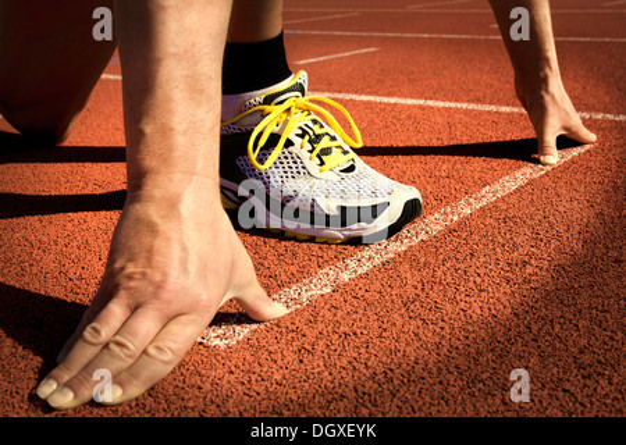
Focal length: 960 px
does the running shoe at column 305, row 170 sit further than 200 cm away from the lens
no
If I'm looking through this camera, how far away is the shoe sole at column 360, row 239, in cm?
approx. 101.5 cm
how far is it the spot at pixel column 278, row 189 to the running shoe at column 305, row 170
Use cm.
approx. 3.6 cm
